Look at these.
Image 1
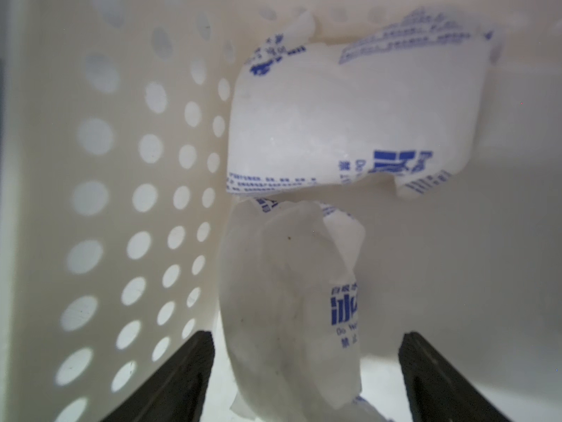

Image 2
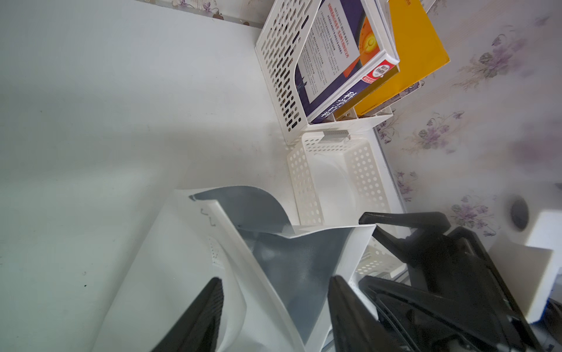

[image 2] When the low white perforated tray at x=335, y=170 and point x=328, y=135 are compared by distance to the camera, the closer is point x=328, y=135.
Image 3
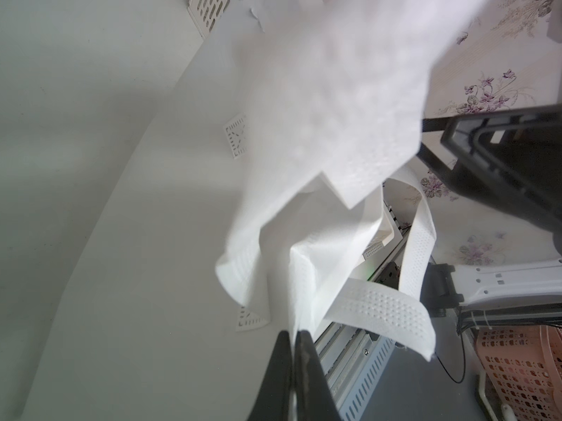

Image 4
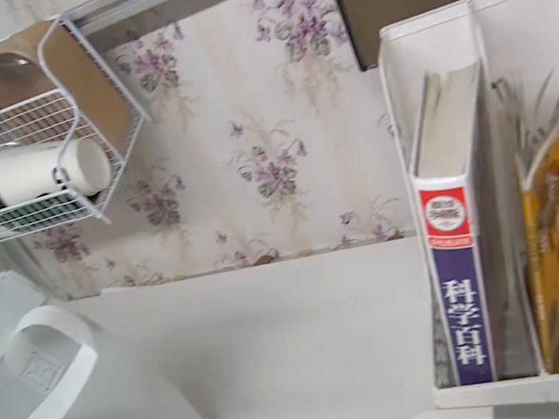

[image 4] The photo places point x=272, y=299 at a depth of 0.684 m.
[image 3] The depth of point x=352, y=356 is 0.413 m.
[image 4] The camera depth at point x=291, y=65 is 0.661 m.
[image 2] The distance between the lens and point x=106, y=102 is 0.325 m.
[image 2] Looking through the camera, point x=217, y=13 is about 0.509 m away.
